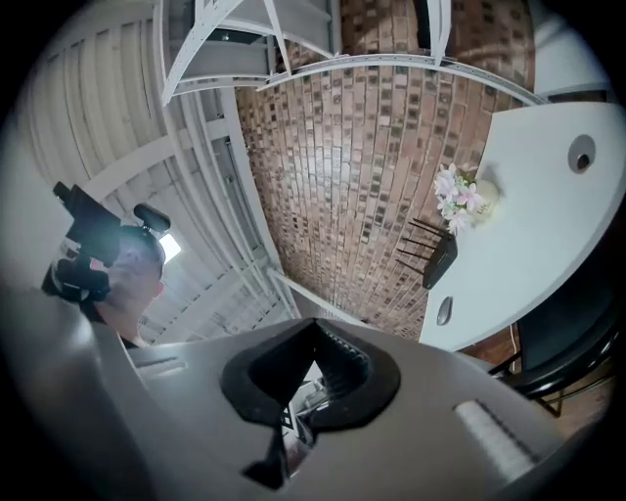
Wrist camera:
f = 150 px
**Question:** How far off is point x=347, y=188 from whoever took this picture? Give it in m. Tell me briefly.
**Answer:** Depth: 0.87 meters.

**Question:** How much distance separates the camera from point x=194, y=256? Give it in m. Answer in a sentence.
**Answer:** Point x=194, y=256 sits about 1.63 meters away.

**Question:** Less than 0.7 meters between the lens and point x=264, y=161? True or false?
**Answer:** False.

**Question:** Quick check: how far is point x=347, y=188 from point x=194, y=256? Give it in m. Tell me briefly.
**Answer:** roughly 2.04 meters

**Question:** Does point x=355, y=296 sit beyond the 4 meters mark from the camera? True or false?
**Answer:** False.

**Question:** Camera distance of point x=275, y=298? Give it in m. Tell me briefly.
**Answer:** Maybe 3.63 meters.

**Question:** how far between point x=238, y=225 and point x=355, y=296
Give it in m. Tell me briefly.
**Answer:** Best guess: 1.58 meters.

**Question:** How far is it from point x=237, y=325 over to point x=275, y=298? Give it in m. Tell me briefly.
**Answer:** ~1.17 meters

